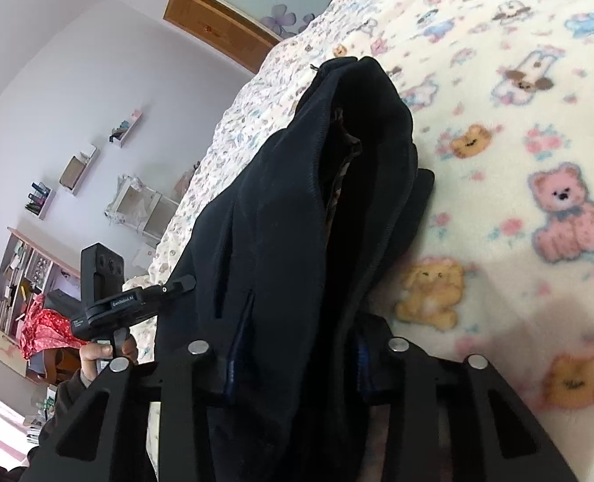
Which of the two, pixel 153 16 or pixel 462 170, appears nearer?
pixel 462 170

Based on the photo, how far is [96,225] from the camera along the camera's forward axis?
1.999 metres

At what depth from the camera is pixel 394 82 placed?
181mm

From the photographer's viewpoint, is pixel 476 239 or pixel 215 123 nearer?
pixel 476 239

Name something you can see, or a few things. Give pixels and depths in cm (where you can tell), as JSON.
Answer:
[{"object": "bookcase", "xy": [21, 283]}, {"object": "red bag", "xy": [43, 331]}, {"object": "pants", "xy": [298, 213], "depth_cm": 9.0}, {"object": "blanket", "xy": [540, 159]}]

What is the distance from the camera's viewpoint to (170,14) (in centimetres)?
218.4

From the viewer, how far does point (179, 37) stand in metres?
2.478

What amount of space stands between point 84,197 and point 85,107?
0.962 metres

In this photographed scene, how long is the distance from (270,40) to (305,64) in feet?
6.379

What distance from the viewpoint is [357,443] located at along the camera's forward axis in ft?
0.263

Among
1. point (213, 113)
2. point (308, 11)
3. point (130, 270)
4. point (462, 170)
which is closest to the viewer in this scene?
point (462, 170)

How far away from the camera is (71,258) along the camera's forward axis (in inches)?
71.92

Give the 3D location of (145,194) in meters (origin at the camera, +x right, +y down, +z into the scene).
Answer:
(-1.309, -0.388, 2.065)

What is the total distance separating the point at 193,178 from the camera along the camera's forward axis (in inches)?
36.08

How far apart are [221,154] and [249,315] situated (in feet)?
2.507

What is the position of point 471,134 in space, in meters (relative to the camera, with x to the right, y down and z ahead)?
(0.083, -0.050, 0.103)

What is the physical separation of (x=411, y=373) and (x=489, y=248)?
5.3cm

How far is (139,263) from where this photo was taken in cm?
218.0
